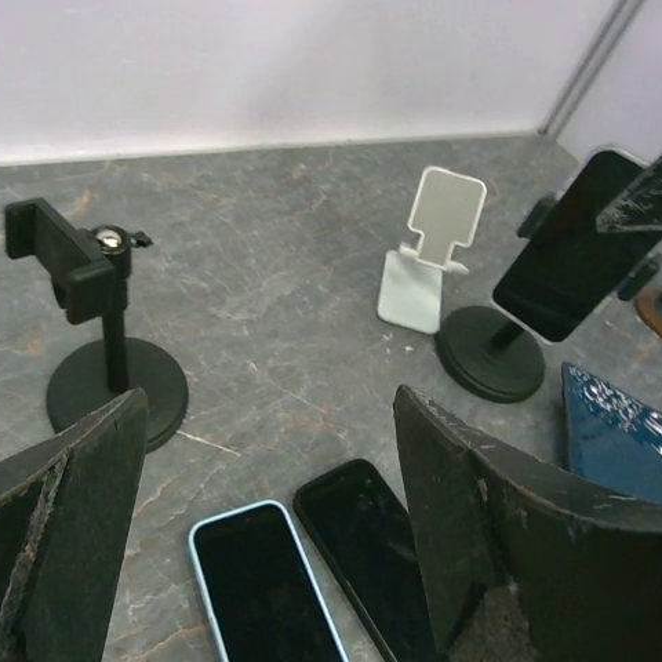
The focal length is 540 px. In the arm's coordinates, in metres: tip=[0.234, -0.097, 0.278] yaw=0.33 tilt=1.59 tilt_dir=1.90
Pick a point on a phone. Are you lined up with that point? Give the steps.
Phone: pixel (566, 248)
Where the gripper would land, going straight down: (204, 628)
Error right in the image ≈ 0.235 m
Error up in the image ≈ 0.220 m
Image right, in the arm's axes = (cos(yaw), sin(yaw)) = (cos(0.33), sin(0.33)) = (0.946, 0.324)
Image up, in the arm's axes = (-sin(yaw), cos(yaw)) = (-0.324, 0.946)
Move = error right · image right + error up · image up = 0.235 · (0.946, 0.324) + 0.220 · (-0.324, 0.946) = (0.151, 0.284) m
New position = tip + move = (0.234, -0.097) + (0.151, 0.284) = (0.385, 0.187) m
Distance to move = √(0.151² + 0.284²) = 0.322 m
Lined up (within 0.02 m)? 0.322 ≥ 0.02, so no
